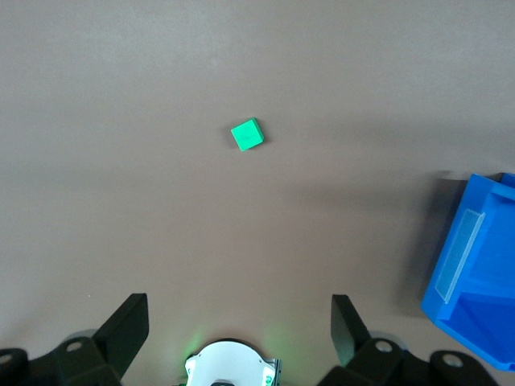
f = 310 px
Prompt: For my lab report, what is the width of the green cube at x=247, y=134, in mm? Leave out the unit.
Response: 37

